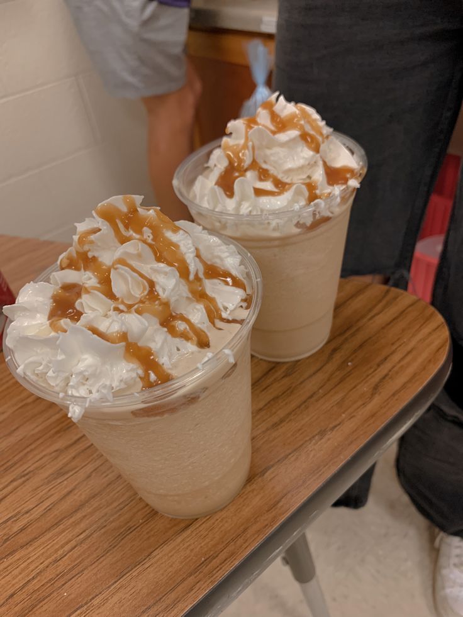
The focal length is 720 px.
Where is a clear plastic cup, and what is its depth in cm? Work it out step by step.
Location: (178, 425)
Endpoints: (107, 457), (250, 393)
Size in the image = sqrt((250 - 107)^2 + (457 - 393)^2) = 157 px
True size: about 7.0 cm
Distance = focal length * true size / size in the image = 720 * 7.0 / 157 = 32.1 cm
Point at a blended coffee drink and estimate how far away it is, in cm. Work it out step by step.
Location: (147, 351)
Endpoints: (94, 211), (207, 512)
Size in the image = sqrt((207 - 94)^2 + (512 - 211)^2) = 322 px
True size: about 14.2 cm
Distance = focal length * true size / size in the image = 720 * 14.2 / 322 = 31.8 cm
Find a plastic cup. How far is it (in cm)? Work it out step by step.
Location: (285, 260)
Endpoints: (219, 139), (321, 345)
Size in the image = sqrt((321 - 219)^2 + (345 - 139)^2) = 230 px
True size: about 12.5 cm
Distance = focal length * true size / size in the image = 720 * 12.5 / 230 = 39.1 cm
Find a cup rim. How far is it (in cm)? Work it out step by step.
Location: (161, 388)
Endpoints: (38, 395), (257, 312)
Size in the image = sqrt((257 - 38)^2 + (395 - 312)^2) = 234 px
True size: about 9.6 cm
Distance = focal length * true size / size in the image = 720 * 9.6 / 234 = 29.5 cm
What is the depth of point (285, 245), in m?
0.372
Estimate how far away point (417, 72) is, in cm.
49.3
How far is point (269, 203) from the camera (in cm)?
37.7
